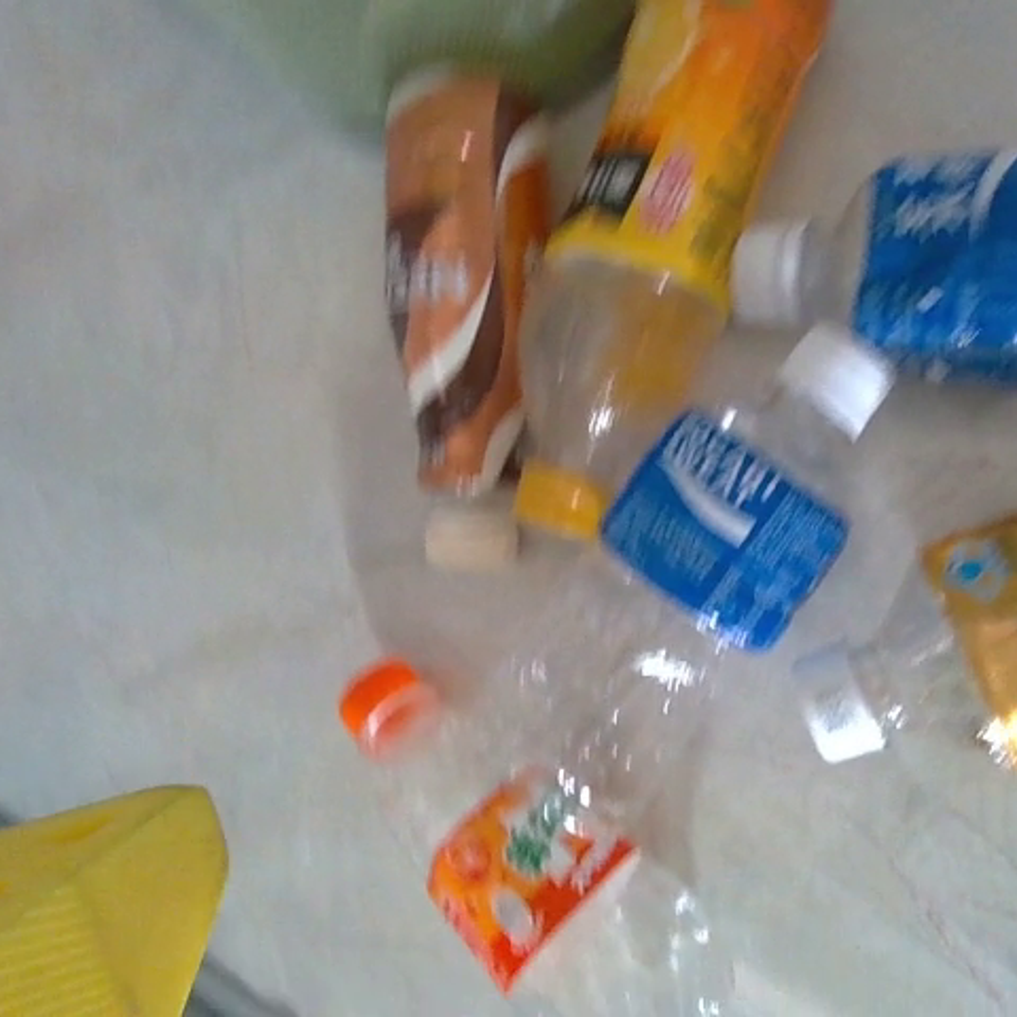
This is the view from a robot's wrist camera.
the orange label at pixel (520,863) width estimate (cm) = 5
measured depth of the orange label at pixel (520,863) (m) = 0.24
